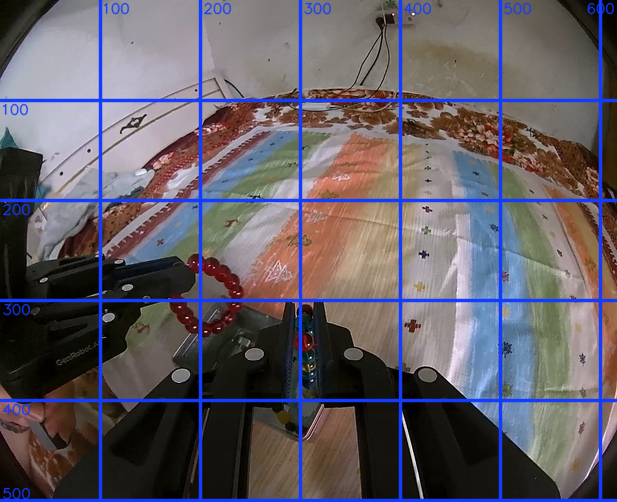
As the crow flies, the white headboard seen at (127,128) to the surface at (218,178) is 0.63 m.
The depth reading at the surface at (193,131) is 0.89 m.
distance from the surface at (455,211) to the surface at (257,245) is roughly 0.36 m
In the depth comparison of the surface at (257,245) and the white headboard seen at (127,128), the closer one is the surface at (257,245).
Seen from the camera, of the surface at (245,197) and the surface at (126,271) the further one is the surface at (245,197).
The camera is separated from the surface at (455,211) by 0.37 m.
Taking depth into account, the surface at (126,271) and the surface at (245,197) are 0.38 m apart.
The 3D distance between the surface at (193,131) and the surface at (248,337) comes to 1.01 m.
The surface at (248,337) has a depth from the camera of 0.26 m.
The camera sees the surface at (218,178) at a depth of 0.56 m.
